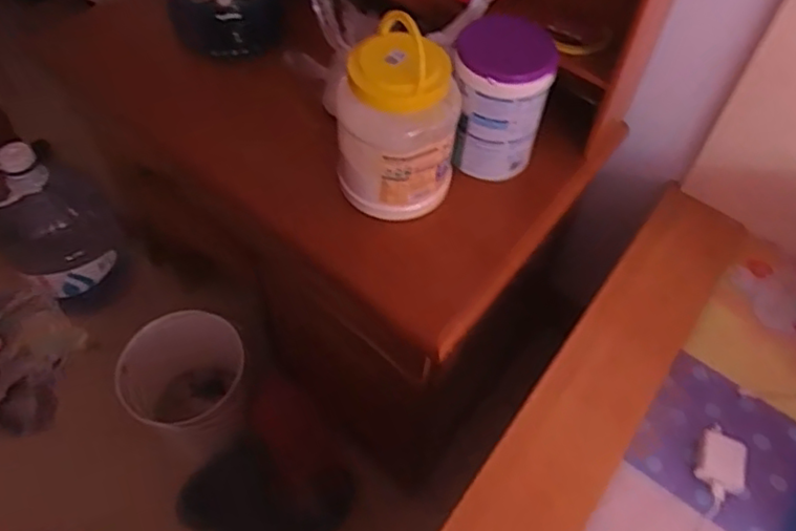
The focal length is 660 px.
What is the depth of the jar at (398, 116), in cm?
83.2
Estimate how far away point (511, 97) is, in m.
0.847
